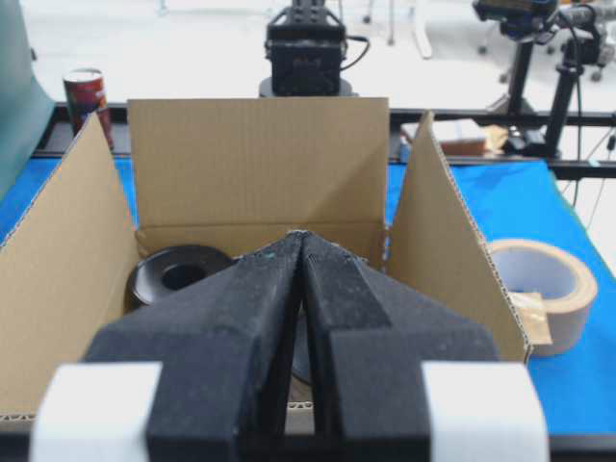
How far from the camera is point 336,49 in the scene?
589mm

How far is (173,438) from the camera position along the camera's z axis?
6.2cm

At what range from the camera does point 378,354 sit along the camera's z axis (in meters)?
0.073

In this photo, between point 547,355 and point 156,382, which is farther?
point 547,355

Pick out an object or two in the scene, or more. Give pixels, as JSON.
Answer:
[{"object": "red can", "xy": [86, 97]}, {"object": "box", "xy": [255, 165]}, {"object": "tape roll", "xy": [544, 288]}]

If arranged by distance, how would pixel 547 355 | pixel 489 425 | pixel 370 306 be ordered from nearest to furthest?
pixel 489 425 → pixel 370 306 → pixel 547 355

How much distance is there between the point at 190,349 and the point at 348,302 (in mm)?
29

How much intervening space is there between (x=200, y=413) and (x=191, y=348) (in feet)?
0.034

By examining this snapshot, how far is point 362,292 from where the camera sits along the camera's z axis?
9.9 cm

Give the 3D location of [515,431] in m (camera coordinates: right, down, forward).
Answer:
(0.023, 0.021, 0.063)

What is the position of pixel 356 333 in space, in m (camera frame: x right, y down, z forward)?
(0.008, 0.013, 0.077)

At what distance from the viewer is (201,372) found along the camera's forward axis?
2.73 inches

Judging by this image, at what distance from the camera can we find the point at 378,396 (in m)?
0.067

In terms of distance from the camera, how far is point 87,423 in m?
0.063

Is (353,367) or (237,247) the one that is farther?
(237,247)

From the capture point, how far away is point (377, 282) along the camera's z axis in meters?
0.106
